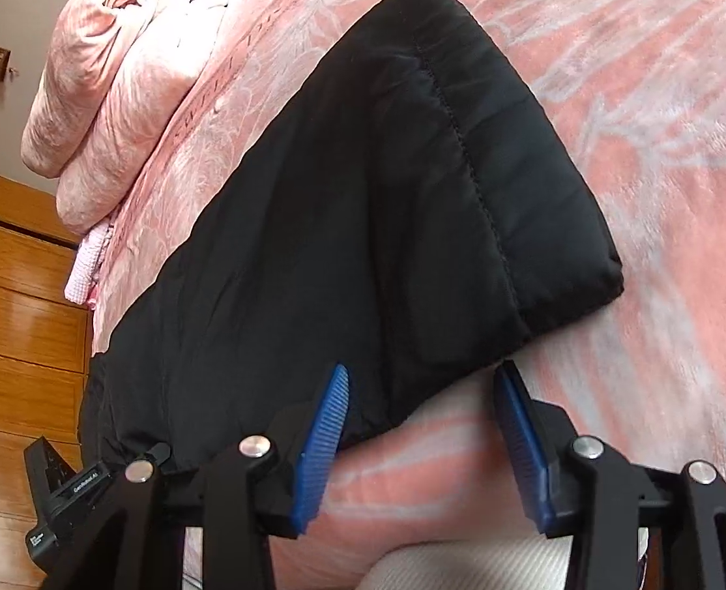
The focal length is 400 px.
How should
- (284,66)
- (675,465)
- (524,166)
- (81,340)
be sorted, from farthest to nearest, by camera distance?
(81,340) → (284,66) → (524,166) → (675,465)

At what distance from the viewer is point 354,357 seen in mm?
149

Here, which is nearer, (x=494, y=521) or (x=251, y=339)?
(x=494, y=521)

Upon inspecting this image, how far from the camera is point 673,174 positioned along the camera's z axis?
89 mm

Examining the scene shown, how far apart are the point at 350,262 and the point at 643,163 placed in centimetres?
11.4

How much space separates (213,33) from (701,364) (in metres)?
0.883

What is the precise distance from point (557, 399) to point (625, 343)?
26 mm

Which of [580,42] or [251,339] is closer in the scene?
[580,42]

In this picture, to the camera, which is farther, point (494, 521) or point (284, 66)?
point (284, 66)

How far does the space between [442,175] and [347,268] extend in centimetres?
5.6

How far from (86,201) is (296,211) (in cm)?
91.5

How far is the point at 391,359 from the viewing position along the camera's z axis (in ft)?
0.439

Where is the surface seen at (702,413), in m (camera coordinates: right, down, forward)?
(0.087, 0.033, 0.073)

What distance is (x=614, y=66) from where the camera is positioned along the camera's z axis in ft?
0.341

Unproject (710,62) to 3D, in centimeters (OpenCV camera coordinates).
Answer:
(11.3, -7.8, 7.8)

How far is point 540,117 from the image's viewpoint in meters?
0.109

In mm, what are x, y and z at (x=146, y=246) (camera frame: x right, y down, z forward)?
(-312, -65, 512)

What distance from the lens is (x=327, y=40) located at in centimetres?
26.2

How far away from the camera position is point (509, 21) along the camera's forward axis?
0.462 feet

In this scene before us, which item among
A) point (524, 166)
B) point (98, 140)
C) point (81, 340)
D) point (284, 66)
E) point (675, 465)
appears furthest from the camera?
point (81, 340)

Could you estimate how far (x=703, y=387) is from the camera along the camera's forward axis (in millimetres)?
74

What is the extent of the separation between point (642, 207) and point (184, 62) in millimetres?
763

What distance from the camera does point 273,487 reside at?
7.3 cm
